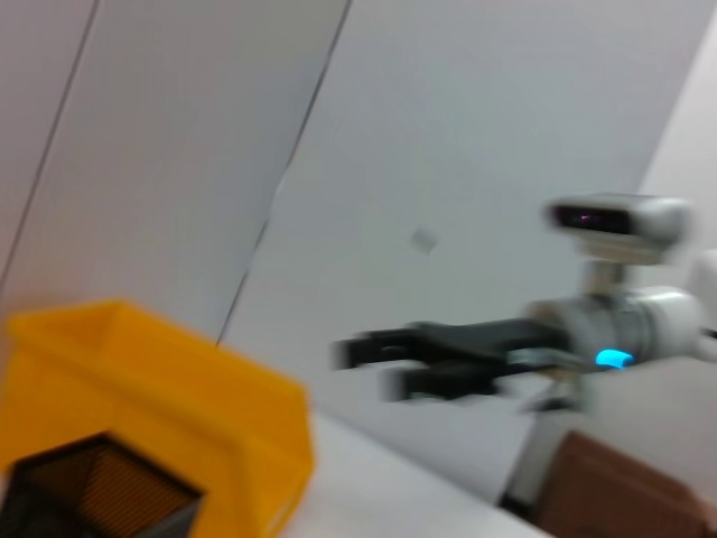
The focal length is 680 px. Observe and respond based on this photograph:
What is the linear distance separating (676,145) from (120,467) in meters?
2.42

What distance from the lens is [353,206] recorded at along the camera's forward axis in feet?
2.75

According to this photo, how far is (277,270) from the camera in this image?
0.87 m

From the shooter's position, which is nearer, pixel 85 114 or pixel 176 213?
pixel 85 114

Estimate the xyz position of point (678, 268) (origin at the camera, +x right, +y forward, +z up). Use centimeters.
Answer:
(115.3, 242.9, 1.4)

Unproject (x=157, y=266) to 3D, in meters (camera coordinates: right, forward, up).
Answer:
(-0.192, 0.680, 0.006)

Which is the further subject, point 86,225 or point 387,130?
point 387,130

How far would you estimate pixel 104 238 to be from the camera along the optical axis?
580 millimetres

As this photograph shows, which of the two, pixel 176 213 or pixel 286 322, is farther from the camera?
pixel 286 322

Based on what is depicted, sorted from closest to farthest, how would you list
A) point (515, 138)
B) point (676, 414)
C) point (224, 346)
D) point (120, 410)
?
point (120, 410), point (515, 138), point (224, 346), point (676, 414)

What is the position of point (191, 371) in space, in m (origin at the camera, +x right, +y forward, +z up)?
(-0.134, 0.574, -0.083)

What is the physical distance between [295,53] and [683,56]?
414 mm

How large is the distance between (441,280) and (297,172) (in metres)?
0.22

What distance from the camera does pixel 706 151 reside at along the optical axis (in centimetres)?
235.7

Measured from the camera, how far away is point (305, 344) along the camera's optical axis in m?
0.88

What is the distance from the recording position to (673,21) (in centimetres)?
72.8

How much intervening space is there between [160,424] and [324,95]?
50.3 centimetres

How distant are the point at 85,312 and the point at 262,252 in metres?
0.35

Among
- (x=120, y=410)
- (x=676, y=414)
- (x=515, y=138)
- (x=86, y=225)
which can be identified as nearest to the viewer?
(x=120, y=410)

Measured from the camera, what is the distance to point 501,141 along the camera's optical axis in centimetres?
78.7

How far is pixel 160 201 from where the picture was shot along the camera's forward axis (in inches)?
24.96

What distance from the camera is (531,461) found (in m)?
2.74

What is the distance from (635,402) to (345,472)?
2188 mm
